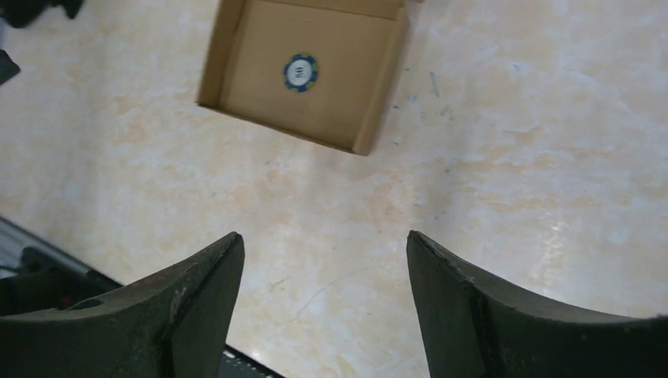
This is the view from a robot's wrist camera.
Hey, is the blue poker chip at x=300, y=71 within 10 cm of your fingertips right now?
No.
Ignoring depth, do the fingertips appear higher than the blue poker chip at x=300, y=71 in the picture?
No.
